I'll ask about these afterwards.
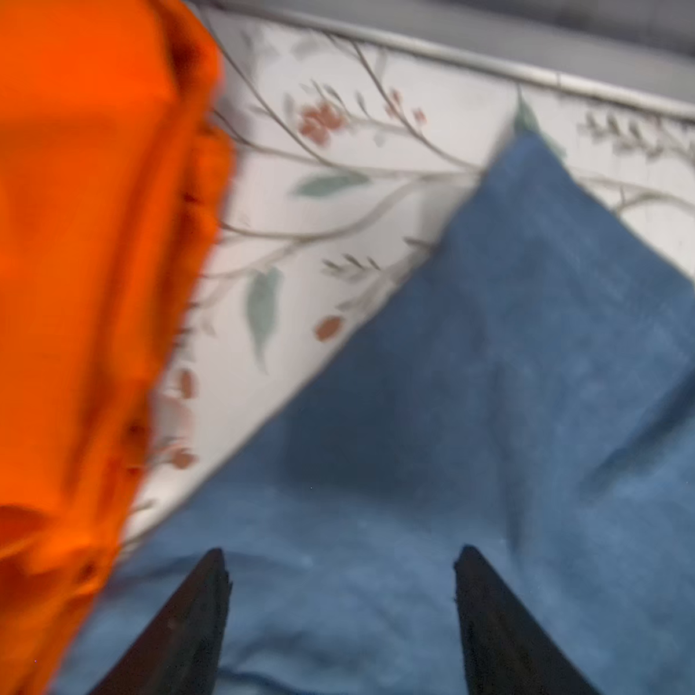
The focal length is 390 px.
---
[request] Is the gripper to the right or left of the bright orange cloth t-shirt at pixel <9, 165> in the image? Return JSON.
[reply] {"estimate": "right"}
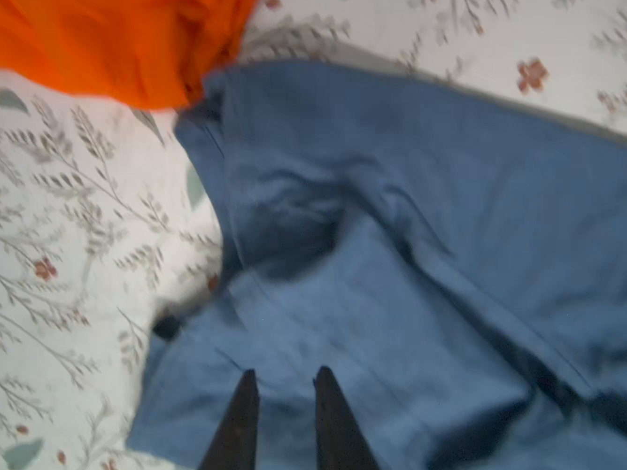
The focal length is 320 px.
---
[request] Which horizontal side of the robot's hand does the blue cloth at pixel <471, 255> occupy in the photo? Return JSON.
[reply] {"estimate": "right"}
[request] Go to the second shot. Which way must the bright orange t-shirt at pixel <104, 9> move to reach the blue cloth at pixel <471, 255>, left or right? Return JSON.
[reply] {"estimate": "right"}
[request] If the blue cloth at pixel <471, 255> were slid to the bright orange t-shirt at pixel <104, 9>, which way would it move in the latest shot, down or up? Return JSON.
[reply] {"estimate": "up"}
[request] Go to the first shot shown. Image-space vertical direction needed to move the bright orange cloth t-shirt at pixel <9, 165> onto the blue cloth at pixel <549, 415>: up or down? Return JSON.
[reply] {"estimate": "down"}
